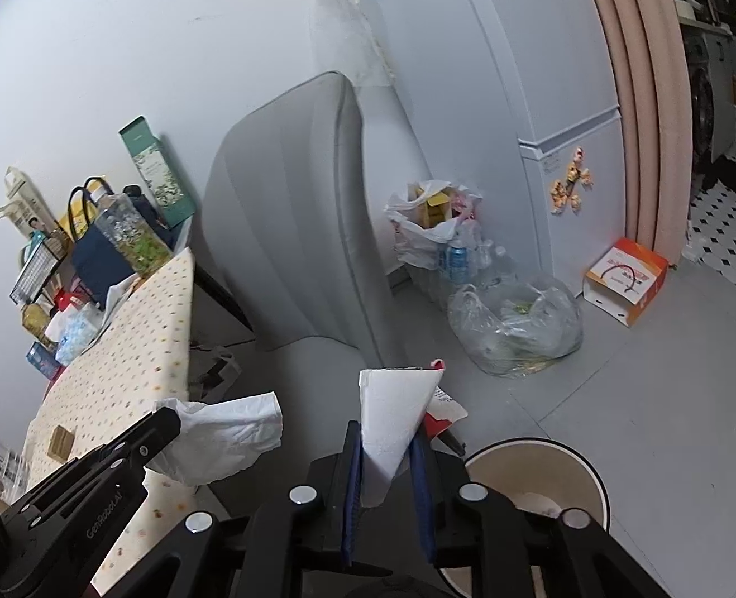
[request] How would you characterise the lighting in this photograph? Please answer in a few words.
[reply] Fairly even indoor lighting
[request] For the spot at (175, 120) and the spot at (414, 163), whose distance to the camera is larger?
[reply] The spot at (414, 163).
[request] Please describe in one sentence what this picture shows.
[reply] Black robotic grippers are seen in a room with a grey chair, a table with a dotted cloth, a pale refrigerator, plastic bags on the floor and a round bin.
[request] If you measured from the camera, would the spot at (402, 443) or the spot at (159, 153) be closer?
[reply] The spot at (402, 443).
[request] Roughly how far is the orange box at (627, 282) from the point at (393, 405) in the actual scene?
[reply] 1078 millimeters.
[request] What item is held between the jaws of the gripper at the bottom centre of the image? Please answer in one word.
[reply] Tissue
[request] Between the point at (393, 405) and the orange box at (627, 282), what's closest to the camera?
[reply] The point at (393, 405).
